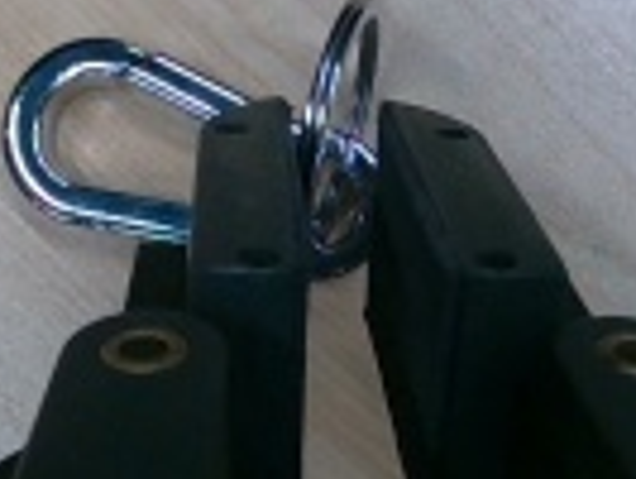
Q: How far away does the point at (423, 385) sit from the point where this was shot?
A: 0.084 metres.
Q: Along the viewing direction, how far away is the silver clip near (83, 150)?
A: 0.129 metres.
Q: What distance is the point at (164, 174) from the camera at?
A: 0.129 metres.
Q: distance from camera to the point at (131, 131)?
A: 0.129 metres.
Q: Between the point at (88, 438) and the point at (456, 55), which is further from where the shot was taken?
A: The point at (456, 55).
